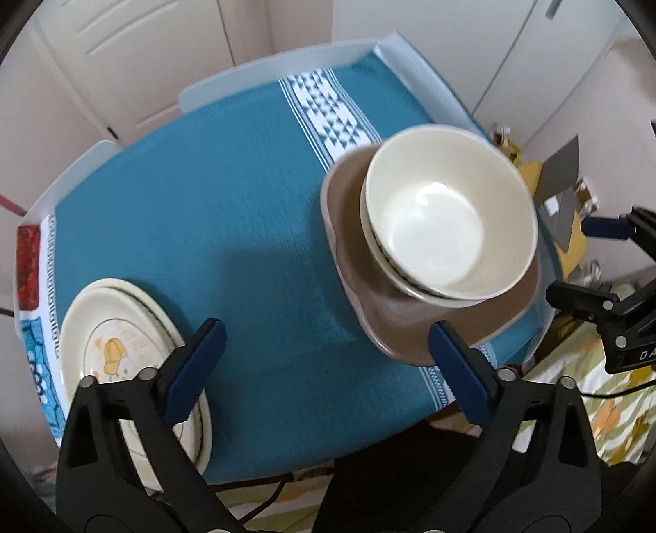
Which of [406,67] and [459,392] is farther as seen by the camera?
[406,67]

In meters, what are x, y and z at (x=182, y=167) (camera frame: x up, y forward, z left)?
(0.103, 0.235, 0.162)

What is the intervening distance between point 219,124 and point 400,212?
0.769ft

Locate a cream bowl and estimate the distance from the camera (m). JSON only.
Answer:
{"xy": [449, 217], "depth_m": 0.184}

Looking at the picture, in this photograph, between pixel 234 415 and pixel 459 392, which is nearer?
pixel 459 392

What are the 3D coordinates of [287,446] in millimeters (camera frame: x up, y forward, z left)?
(-147, 156, 31)

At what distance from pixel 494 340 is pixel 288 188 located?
0.241m

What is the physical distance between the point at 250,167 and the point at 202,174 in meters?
0.054

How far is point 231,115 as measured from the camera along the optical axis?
0.254 meters

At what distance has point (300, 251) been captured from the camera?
0.213m

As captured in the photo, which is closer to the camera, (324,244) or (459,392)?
(459,392)

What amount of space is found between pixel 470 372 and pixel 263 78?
0.358 m

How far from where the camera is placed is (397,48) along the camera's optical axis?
0.225 m

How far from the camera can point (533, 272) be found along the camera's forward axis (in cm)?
15.4

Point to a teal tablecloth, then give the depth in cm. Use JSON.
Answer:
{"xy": [230, 230], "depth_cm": 21.7}

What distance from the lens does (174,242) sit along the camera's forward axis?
0.211 m

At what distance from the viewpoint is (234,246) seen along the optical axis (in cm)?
21.3

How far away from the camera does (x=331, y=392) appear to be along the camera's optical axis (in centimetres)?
17.4

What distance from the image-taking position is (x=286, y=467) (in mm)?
151
